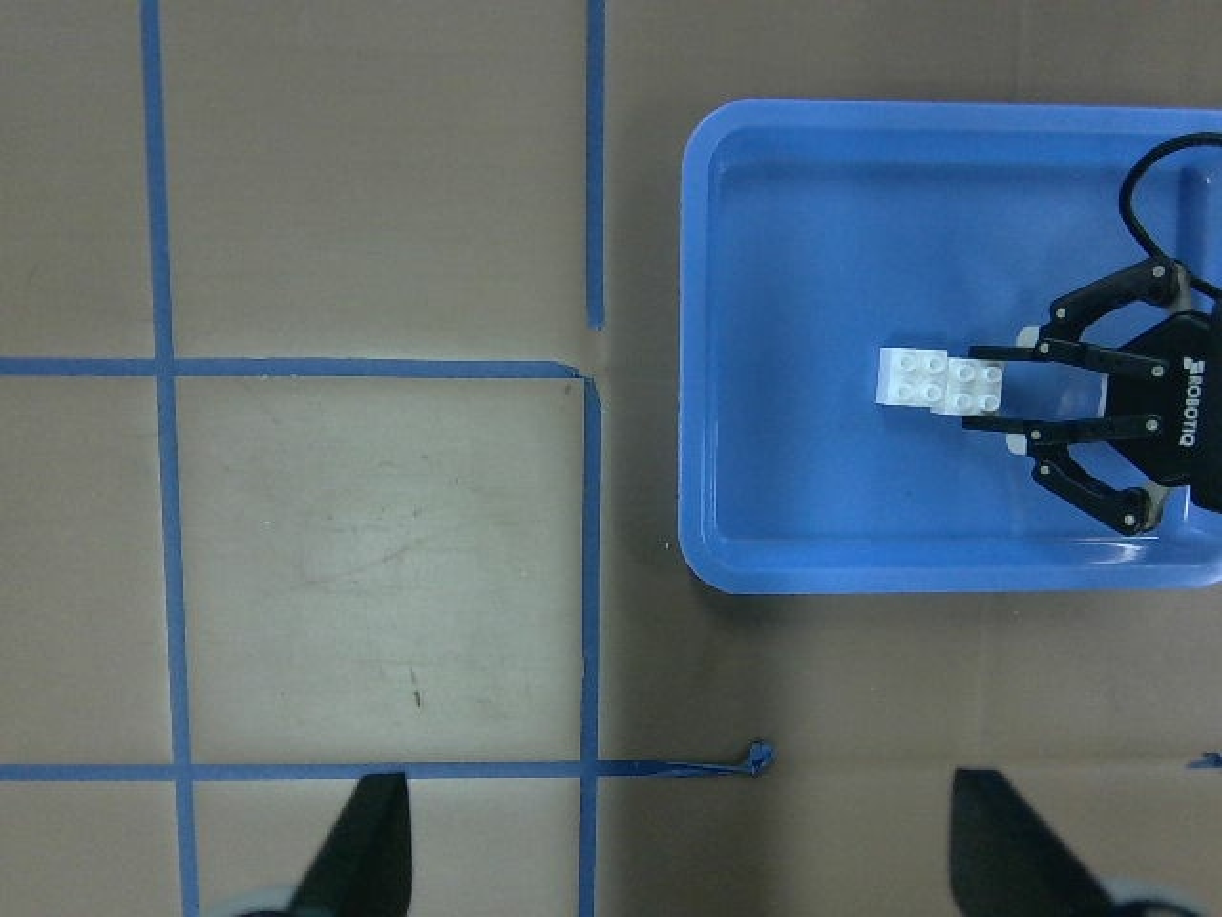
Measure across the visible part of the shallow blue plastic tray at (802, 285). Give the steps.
Actual size ≈ 26.4 cm
Edge pixels: (950, 104), (950, 589)
Apparent size = 589 − 104 = 485 px
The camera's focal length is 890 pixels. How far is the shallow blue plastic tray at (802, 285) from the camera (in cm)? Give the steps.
Depth = focal length × actual size / apparent size = 890 × 26.4 / 485 = 48.4 cm
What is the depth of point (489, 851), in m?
0.54
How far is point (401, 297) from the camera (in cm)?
49.8
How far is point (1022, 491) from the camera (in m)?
0.53
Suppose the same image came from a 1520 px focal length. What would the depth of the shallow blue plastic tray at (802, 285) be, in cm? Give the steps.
Depth = focal length × actual size / apparent size = 1520 × 26.4 / 485 = 82.7 cm
